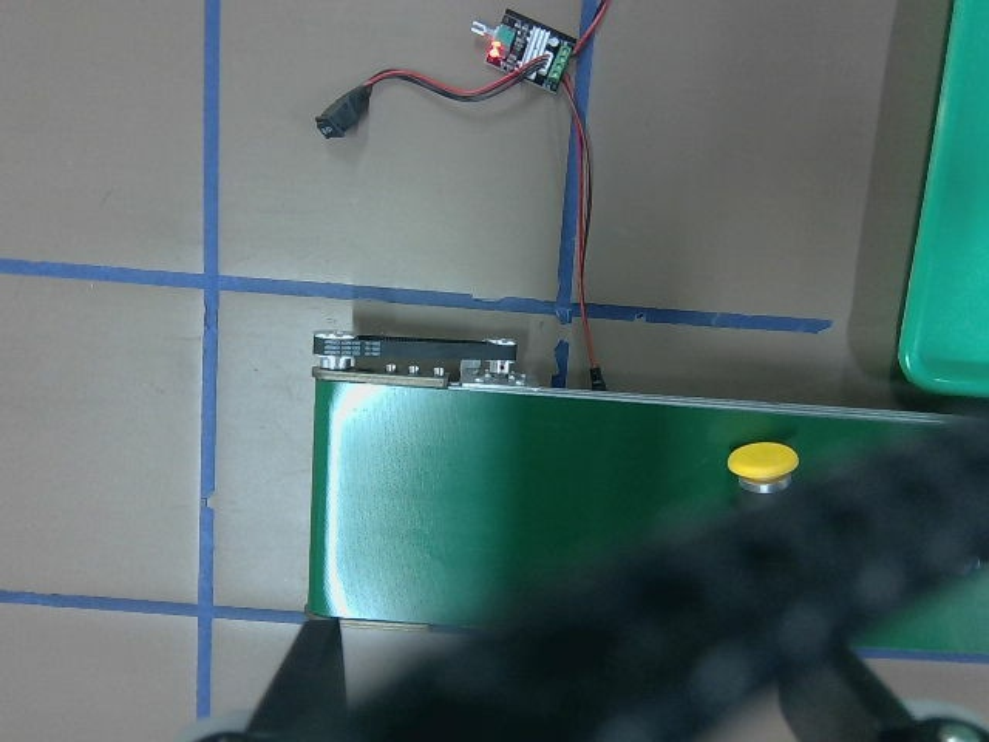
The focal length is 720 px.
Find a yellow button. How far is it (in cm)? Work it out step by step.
Position in the image: (757, 462)
Edge pixels: (728, 462), (798, 462)
Size in pixels = 798 − 728 = 70 px
Real size ≈ 3.9 cm
Distance from the camera = focal length × real size / size in pixels = 720 × 3.9 / 70 = 40.1 cm
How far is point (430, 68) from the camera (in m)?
0.47
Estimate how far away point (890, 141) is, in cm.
47.8
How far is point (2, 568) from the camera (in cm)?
51.6
